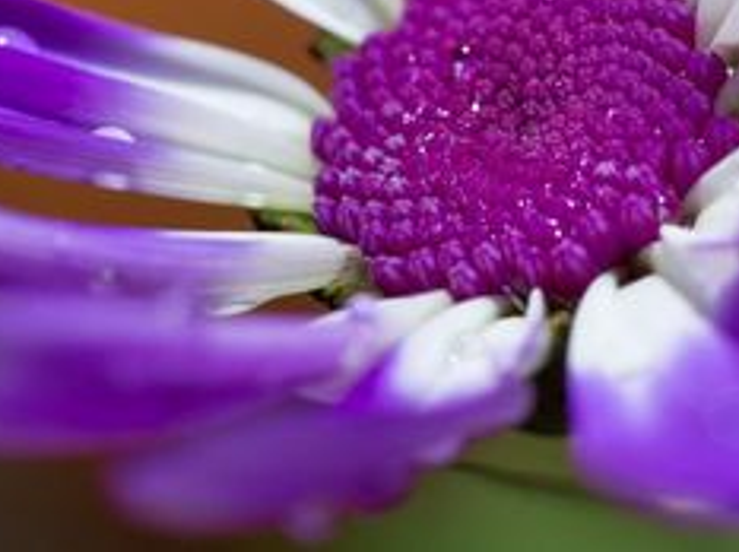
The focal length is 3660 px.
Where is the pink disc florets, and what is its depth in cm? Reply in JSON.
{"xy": [521, 125], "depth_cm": 11.1}
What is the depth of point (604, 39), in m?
0.112
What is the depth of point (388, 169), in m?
0.110
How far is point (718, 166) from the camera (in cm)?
10.4
